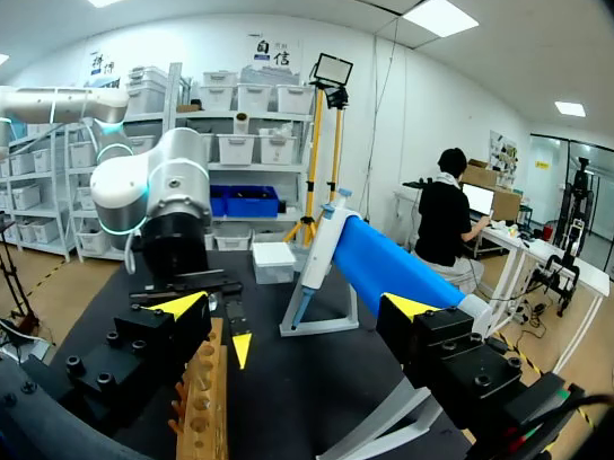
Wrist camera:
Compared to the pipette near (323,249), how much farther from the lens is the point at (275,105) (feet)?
4.7 ft
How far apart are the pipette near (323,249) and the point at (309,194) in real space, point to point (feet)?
5.1 ft
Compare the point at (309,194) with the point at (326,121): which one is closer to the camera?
the point at (309,194)
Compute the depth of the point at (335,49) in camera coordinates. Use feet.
6.6 ft
